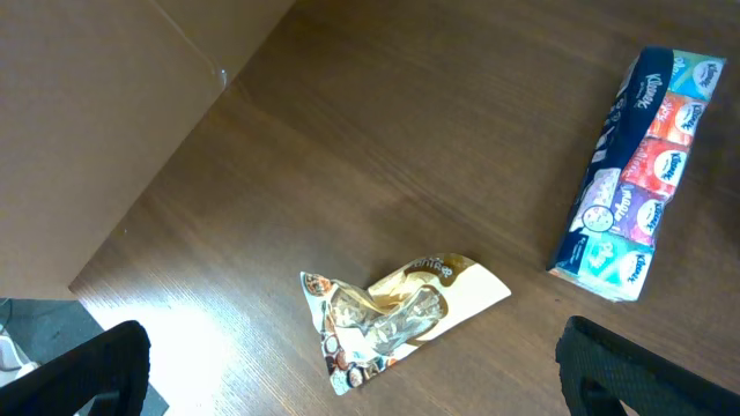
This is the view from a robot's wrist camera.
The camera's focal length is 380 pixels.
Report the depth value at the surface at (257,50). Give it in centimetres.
60
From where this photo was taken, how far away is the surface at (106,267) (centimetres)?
54
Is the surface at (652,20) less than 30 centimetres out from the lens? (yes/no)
no
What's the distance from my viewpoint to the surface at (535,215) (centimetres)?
43
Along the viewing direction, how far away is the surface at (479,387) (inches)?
15
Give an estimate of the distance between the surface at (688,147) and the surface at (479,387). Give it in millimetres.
318
